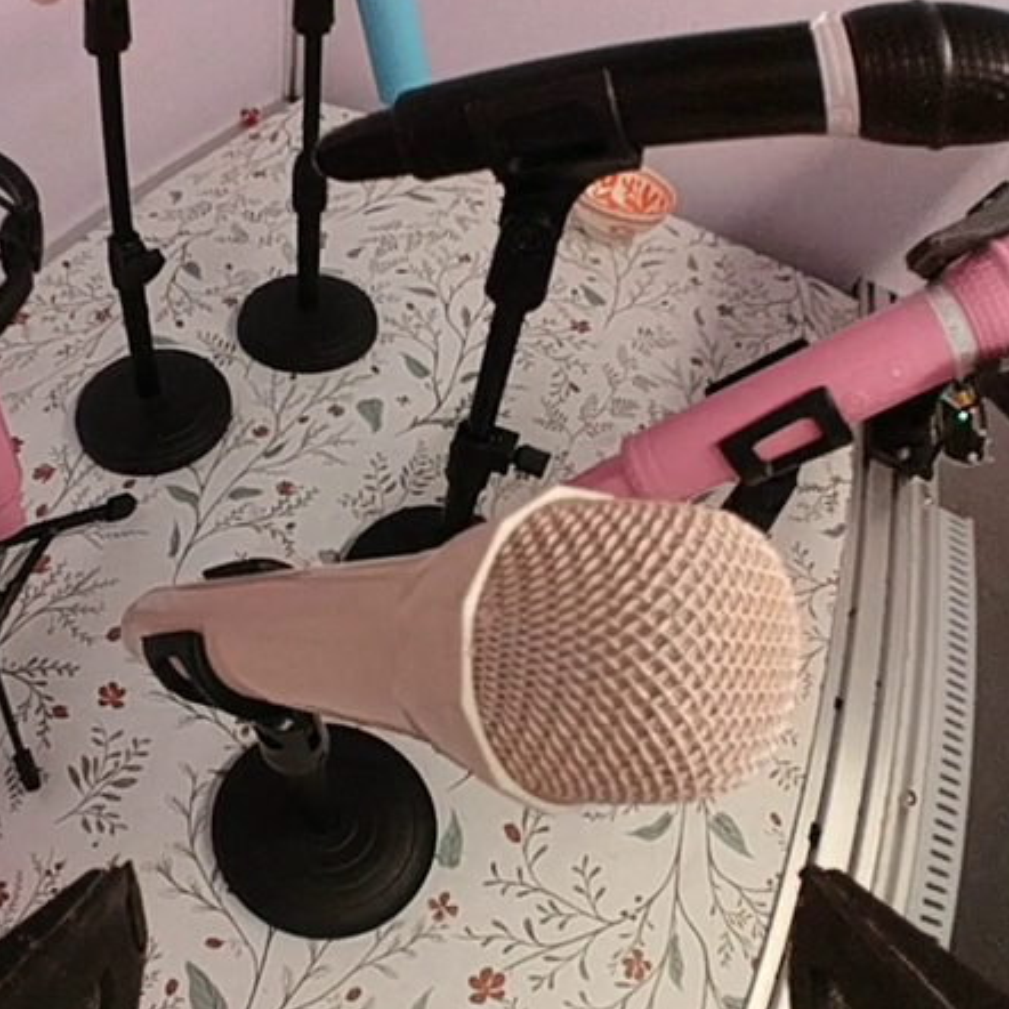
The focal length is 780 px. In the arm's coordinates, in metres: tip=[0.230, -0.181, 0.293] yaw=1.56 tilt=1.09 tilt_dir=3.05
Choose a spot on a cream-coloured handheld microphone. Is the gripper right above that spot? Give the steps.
Cream-coloured handheld microphone: pixel (592, 649)
Spot straight below the gripper: (372, 998)
Offset right in the picture: about 0.011 m
Offset up in the picture: about 0.029 m
Picture right, in the arm's axes = (cos(yaw), sin(yaw)) = (cos(1.56), sin(1.56)) = (0.011, 1.000)
Picture up, in the arm's axes = (-sin(yaw), cos(yaw)) = (-1.000, 0.011)
Move = offset right * picture right + offset up * picture up = 0.011 * (0.011, 1.000) + 0.029 * (-1.000, 0.011) = (-0.029, 0.011) m
Goal = tip + move = (0.230, -0.181) + (-0.029, 0.011) = (0.201, -0.170) m
Distance to move = sqrt((-0.029)^2 + 0.011^2) = 0.031 m
Lined up (within 0.02 m)? 0.031 >= 0.02, so no
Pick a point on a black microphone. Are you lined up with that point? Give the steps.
Black microphone: pixel (916, 71)
Spot straight below the gripper: (372, 998)
Offset right in the picture: about 0.108 m
Offset up in the picture: about 0.174 m
Picture right, in the arm's axes = (cos(yaw), sin(yaw)) = (cos(1.56), sin(1.56)) = (0.011, 1.000)
Picture up, in the arm's axes = (-sin(yaw), cos(yaw)) = (-1.000, 0.011)
Move = offset right * picture right + offset up * picture up = 0.108 * (0.011, 1.000) + 0.174 * (-1.000, 0.011) = (-0.173, 0.110) m
Goal = tip + move = (0.230, -0.181) + (-0.173, 0.110) = (0.057, -0.071) m
Distance to move = sqrt((-0.173)^2 + 0.110^2) = 0.205 m
Lined up (within 0.02 m)? 0.205 >= 0.02, so no
